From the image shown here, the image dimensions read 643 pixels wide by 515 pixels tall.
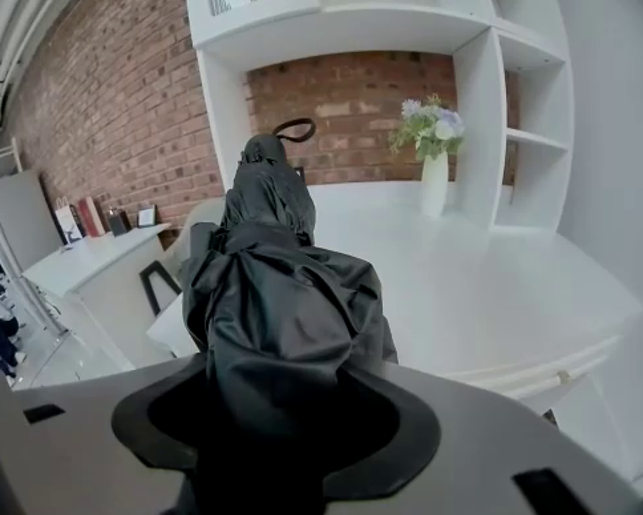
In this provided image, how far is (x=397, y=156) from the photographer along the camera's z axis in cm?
68.3

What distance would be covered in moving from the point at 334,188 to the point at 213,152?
1.682 ft

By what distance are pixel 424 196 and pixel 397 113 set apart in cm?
31.2

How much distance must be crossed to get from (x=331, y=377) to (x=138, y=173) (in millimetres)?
1211

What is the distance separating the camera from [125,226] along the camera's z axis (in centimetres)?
76.2

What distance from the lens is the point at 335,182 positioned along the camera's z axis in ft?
2.437

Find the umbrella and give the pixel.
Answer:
(275,270)

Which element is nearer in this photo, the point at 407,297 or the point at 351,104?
the point at 407,297

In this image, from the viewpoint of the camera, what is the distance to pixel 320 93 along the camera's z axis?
583mm

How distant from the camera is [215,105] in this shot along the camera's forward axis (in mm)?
383

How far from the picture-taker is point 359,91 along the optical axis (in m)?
0.576

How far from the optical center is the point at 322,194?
2.284 feet

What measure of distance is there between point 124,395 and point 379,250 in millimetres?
430

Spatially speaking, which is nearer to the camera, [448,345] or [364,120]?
[448,345]

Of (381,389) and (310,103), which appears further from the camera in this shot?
(310,103)

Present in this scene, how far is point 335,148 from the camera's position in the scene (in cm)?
68.1

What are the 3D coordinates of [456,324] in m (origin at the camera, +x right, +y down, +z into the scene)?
(0.182, 0.087, 0.249)

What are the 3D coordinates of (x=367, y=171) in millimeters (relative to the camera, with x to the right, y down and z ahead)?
(175, -314, 716)
